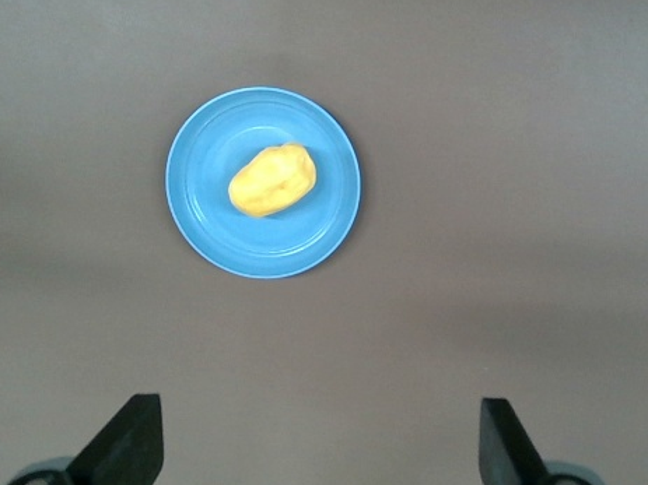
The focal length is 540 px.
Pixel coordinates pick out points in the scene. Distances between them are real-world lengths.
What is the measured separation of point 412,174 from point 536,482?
0.480 meters

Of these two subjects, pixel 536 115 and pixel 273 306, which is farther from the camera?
pixel 273 306

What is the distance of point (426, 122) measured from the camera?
55.9cm

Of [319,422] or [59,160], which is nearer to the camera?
[59,160]

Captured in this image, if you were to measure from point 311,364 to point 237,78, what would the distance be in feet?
1.072

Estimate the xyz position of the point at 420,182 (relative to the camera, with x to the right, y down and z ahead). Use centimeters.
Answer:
(10.4, -6.5, 57.4)

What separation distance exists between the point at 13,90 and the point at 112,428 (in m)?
0.560

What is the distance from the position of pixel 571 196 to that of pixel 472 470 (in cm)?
34.9

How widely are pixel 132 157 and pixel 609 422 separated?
0.625 meters

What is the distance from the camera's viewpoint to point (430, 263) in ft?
1.952

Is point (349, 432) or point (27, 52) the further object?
point (349, 432)

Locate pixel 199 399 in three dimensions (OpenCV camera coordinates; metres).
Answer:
(-0.144, 0.183, 0.653)

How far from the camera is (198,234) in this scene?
1.929 ft

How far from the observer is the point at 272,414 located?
0.653 m

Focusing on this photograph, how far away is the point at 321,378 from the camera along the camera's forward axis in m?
0.637

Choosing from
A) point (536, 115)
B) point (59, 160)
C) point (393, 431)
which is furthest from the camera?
point (393, 431)

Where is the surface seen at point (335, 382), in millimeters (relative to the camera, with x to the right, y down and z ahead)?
(14, 162, 638)

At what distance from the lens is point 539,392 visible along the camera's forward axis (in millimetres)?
625

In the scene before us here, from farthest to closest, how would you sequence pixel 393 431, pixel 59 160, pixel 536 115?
pixel 393 431
pixel 59 160
pixel 536 115

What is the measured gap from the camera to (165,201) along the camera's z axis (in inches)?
23.53

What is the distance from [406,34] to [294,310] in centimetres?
32.3

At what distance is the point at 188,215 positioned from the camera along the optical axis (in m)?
0.584

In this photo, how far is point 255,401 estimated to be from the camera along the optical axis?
2.133 ft
